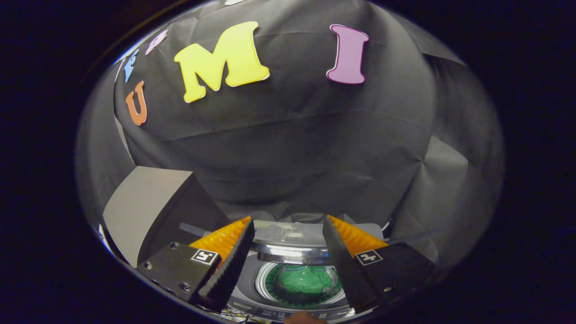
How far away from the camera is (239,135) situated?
49.8 cm

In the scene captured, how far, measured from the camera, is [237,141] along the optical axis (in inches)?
20.31

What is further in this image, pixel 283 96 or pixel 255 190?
pixel 255 190

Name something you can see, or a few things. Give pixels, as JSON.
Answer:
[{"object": "green clothes", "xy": [300, 281]}, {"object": "washing machine", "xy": [269, 294]}, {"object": "grey box", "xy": [144, 207]}]

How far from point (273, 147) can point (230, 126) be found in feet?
0.604

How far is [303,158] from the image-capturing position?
57.0 centimetres

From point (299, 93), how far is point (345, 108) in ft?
0.528

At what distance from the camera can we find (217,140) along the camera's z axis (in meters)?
0.508

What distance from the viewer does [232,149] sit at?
54.0 cm

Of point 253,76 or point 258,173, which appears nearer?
point 253,76

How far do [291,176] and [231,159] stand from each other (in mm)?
276

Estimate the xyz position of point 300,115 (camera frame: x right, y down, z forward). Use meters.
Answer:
(0.028, -0.181, 0.449)

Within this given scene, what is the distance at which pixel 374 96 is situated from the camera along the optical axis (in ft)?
1.238

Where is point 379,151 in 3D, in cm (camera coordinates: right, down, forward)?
(33.4, -5.4, 48.3)

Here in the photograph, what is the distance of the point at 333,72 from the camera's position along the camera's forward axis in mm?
338

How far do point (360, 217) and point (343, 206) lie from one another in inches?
5.36

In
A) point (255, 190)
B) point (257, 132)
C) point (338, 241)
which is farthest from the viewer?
point (255, 190)

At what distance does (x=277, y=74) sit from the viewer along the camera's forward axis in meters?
0.347
